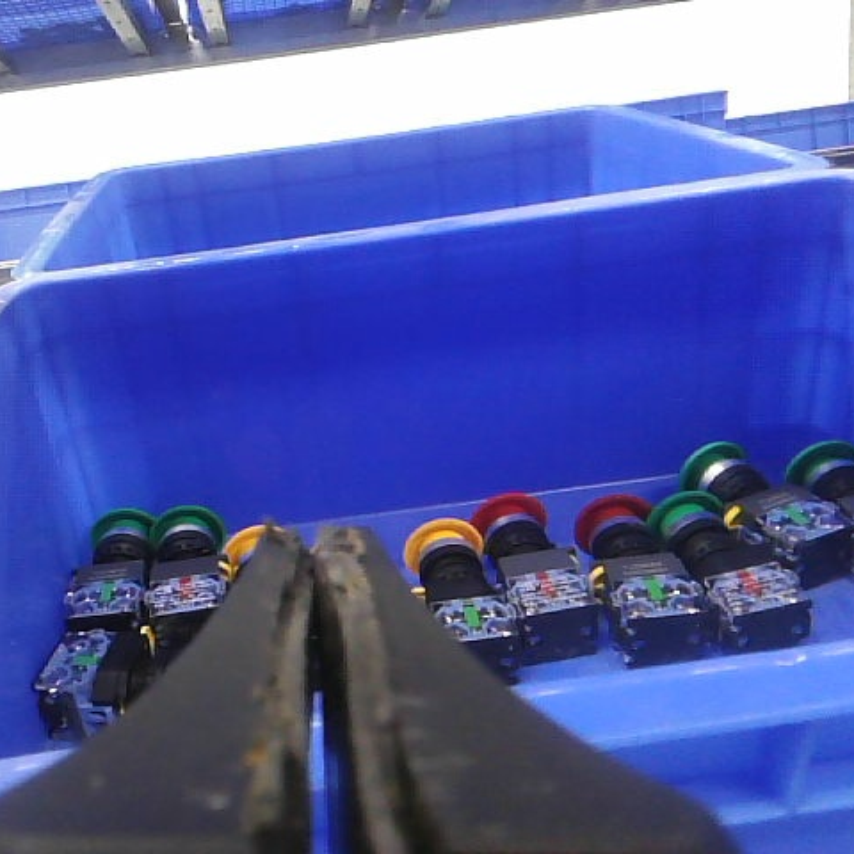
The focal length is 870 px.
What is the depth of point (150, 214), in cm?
72.8
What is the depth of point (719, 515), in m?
0.41
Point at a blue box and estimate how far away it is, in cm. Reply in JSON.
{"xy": [177, 209], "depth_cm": 72.9}
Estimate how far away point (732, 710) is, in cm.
14.6
